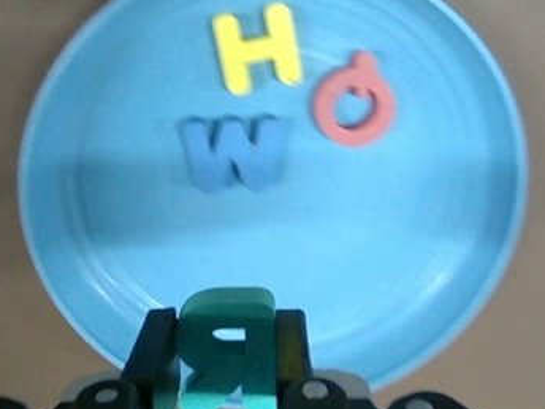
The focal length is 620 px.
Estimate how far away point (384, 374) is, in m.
0.266
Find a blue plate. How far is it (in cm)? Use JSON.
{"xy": [384, 236], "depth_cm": 26.6}
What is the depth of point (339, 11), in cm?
23.5
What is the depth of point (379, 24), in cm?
23.7
